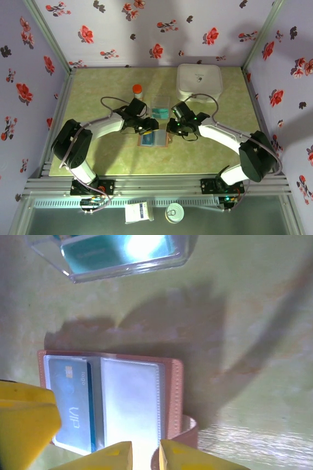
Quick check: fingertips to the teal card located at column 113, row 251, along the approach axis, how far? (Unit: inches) 4.1 inches
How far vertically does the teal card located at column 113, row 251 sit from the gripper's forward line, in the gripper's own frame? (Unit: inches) 3.3 inches up
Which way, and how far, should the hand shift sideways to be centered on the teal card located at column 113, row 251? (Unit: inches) 0.9 inches left
